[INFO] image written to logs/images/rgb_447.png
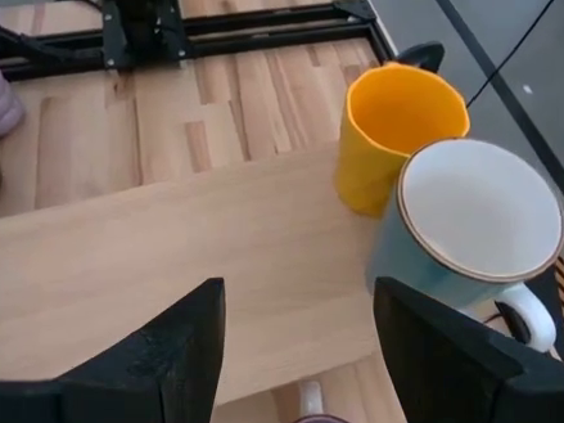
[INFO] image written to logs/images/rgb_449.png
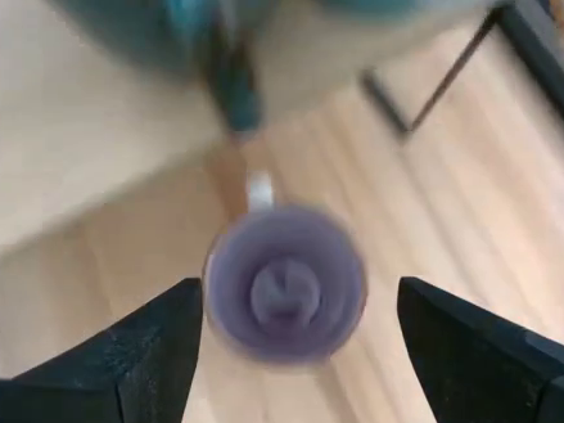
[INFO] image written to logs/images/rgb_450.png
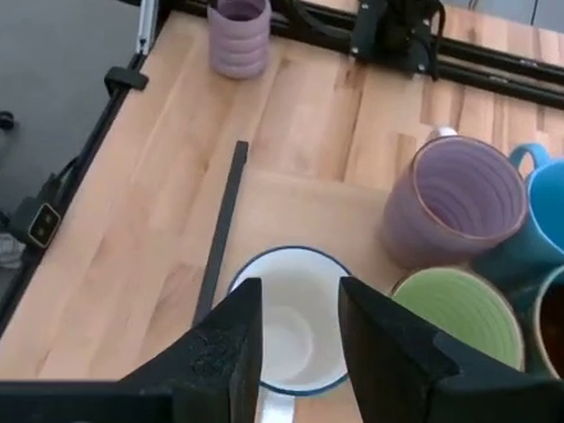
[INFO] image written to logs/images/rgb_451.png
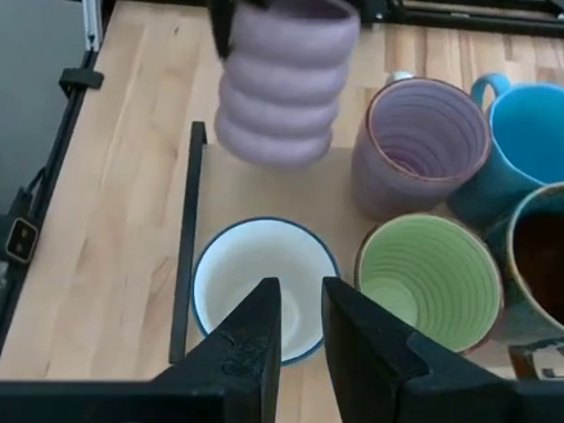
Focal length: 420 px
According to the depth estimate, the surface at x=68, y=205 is 0.509 metres from the camera.
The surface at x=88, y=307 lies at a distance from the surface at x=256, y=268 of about 0.299 metres.
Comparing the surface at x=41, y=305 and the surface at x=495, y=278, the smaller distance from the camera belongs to the surface at x=495, y=278.
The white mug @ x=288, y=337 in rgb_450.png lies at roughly 0.326 metres from the camera.
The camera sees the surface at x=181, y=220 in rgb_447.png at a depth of 0.360 metres.
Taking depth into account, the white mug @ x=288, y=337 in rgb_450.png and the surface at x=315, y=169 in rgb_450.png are 0.308 metres apart.
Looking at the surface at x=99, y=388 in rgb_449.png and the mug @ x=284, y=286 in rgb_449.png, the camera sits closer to the surface at x=99, y=388 in rgb_449.png.
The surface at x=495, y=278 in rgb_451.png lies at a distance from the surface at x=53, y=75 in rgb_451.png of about 1.646 metres.
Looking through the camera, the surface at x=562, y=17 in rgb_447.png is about 2.287 metres away.
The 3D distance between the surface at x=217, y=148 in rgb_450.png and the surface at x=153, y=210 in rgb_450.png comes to 0.126 metres.
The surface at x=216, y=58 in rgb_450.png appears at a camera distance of 0.614 metres.
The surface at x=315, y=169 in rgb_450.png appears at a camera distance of 0.588 metres.
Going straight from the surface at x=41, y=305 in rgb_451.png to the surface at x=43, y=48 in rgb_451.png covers 1.433 metres.
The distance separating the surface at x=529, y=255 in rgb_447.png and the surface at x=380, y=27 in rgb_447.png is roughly 0.586 metres.
